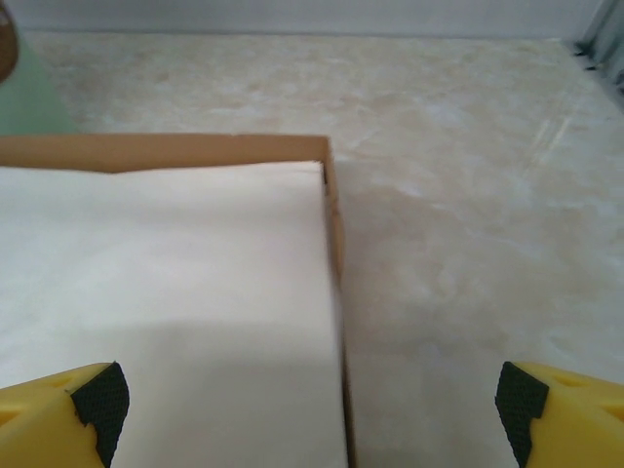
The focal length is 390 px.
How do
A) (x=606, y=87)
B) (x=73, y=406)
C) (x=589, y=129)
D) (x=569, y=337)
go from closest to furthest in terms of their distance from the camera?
1. (x=73, y=406)
2. (x=569, y=337)
3. (x=589, y=129)
4. (x=606, y=87)

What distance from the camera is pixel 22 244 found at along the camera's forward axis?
160mm

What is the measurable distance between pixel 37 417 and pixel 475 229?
0.211 meters

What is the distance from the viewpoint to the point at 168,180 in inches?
7.02

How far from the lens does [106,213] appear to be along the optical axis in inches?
6.62

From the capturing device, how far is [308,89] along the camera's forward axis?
0.310m

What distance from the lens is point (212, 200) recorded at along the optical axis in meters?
0.171

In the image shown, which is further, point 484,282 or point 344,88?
point 344,88

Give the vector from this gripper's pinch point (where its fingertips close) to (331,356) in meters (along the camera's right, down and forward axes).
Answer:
(0.006, 0.007, 0.045)

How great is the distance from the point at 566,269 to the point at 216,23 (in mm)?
396

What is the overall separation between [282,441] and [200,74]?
0.977ft

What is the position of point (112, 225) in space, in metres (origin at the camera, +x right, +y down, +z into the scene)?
(-0.087, -0.005, 0.165)

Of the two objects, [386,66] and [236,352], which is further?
[386,66]

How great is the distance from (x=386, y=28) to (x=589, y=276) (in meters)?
0.329

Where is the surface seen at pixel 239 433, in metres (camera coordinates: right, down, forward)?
(-0.024, 0.065, 0.126)

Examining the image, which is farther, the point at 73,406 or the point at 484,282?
the point at 484,282

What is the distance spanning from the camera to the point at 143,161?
0.188 m

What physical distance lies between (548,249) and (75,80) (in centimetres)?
37.0

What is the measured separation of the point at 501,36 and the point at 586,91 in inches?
5.28

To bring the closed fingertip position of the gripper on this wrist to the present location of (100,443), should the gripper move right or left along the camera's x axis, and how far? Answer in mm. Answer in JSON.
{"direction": "left", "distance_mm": 47}

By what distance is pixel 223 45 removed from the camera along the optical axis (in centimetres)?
35.7

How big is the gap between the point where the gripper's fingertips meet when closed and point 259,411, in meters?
0.047

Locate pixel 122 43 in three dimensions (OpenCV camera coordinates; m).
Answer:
(-0.178, -0.183, 0.357)

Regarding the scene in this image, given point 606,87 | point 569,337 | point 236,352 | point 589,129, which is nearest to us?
point 236,352

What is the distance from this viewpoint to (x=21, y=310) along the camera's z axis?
14.6cm

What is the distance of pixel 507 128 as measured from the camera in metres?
0.283

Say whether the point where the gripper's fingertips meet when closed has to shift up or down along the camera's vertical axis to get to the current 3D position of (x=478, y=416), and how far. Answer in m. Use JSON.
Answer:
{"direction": "down", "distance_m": 0.038}
